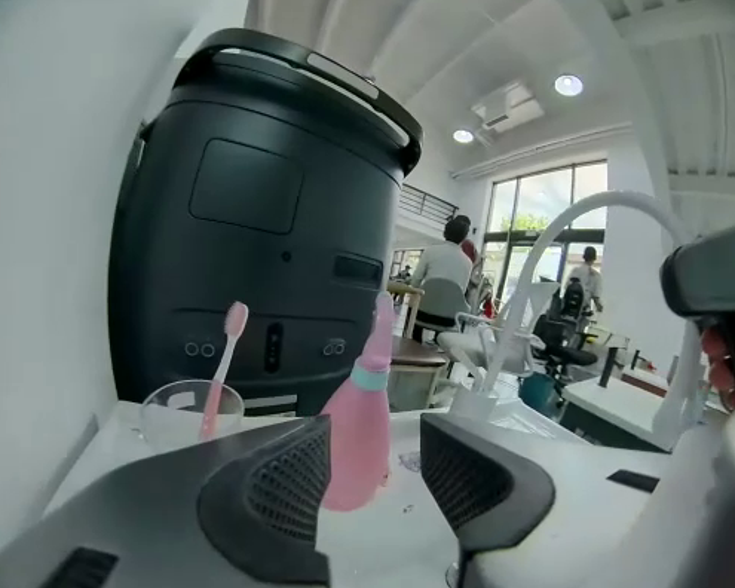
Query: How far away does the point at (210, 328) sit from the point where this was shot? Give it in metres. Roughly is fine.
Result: Depth: 0.31 metres.
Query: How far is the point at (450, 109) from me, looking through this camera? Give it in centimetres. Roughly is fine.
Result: Estimated at 465 centimetres.
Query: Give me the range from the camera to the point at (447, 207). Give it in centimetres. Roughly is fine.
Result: Close to 667 centimetres.
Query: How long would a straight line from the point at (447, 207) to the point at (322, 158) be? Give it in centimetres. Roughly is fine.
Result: Around 728 centimetres.
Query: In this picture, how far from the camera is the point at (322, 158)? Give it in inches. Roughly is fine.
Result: The camera is 14 inches from the point at (322, 158).
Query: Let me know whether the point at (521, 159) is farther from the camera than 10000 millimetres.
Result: No
